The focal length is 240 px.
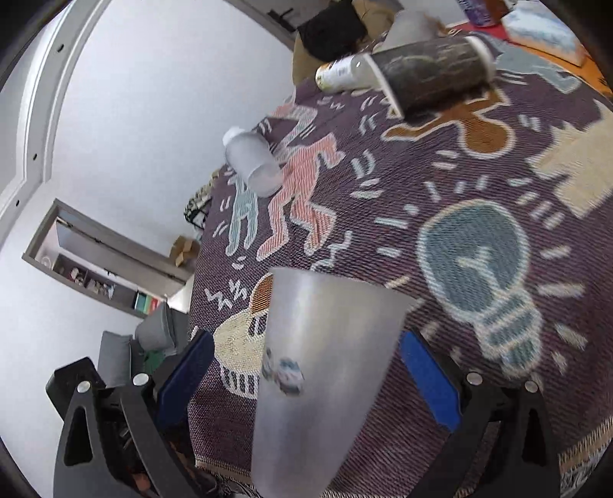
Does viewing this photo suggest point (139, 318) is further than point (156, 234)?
No

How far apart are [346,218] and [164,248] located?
2983 millimetres

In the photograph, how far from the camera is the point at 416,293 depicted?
14.9 cm

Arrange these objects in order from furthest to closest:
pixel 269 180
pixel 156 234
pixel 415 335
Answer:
pixel 156 234 > pixel 269 180 > pixel 415 335

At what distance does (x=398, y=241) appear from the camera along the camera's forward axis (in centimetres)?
17.4

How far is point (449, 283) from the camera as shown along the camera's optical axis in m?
0.135

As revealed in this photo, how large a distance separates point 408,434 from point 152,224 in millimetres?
2831

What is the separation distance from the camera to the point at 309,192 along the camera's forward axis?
0.937 feet

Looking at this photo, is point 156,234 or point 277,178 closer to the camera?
point 277,178

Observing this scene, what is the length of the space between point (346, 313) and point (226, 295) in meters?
0.260

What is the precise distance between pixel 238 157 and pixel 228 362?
1.054 feet

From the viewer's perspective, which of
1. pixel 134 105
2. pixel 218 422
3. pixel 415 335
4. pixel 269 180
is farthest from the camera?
pixel 134 105

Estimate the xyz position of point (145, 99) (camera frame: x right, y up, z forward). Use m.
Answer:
(-1.249, 1.267, 1.155)

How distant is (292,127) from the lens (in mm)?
428

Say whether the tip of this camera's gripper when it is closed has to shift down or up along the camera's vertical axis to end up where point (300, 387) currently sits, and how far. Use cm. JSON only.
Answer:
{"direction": "down", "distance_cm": 2.3}

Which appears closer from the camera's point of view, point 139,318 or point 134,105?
point 134,105

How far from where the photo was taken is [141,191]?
72.74 inches

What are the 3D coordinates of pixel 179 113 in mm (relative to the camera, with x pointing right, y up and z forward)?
(-983, 1155, 1360)

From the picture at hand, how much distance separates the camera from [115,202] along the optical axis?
6.096ft

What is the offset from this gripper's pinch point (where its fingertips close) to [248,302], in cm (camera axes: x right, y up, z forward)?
(-7.0, -1.1, 14.4)

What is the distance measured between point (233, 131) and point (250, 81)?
135.3 centimetres

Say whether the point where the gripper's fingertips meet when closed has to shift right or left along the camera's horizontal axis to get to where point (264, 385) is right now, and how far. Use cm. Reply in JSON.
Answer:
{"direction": "left", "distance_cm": 2.4}

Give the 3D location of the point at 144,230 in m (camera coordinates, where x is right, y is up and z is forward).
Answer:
(-1.889, 0.382, 2.260)

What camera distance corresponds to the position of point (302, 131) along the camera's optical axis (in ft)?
1.280

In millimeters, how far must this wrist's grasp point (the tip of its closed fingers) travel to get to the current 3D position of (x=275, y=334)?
23

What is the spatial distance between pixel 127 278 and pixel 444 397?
3.610m

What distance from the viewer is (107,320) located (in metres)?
1.628
